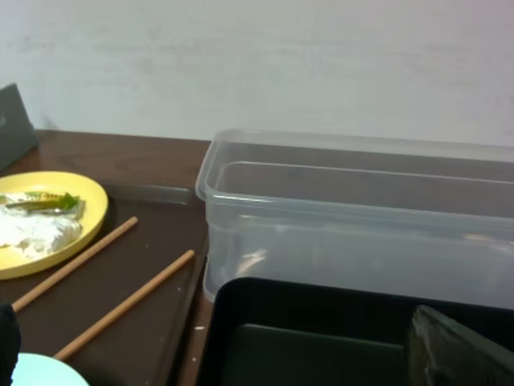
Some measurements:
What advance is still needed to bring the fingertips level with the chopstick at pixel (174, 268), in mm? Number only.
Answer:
229
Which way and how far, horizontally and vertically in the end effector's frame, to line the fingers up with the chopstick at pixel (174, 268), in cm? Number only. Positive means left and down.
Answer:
(+3.1, +13.9)
